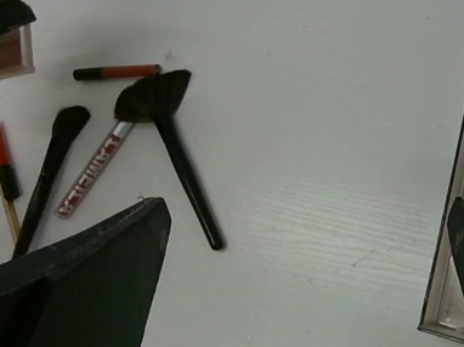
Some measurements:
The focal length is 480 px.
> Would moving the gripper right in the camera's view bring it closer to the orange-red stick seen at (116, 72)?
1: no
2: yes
1
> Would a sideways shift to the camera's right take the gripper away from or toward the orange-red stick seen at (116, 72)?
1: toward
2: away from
2
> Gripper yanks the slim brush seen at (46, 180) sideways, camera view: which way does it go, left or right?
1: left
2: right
2
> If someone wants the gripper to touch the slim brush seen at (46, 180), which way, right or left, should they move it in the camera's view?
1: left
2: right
1
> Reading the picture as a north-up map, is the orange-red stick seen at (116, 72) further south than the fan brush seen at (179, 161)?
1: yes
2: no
2
